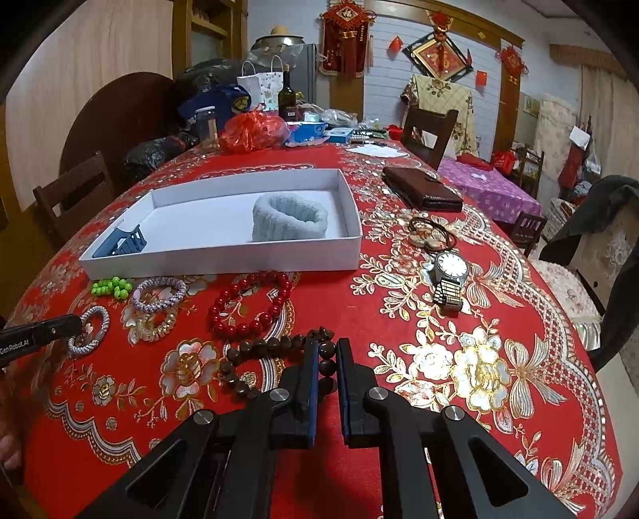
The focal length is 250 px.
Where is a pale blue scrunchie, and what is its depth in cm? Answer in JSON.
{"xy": [280, 216], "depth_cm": 19.5}
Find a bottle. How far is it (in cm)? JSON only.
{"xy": [287, 100], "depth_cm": 79.3}
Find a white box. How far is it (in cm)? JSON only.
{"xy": [196, 228], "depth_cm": 28.6}
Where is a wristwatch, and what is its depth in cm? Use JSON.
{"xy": [449, 269], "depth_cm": 20.0}
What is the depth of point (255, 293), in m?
0.20
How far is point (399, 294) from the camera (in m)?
0.20
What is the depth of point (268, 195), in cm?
22.1
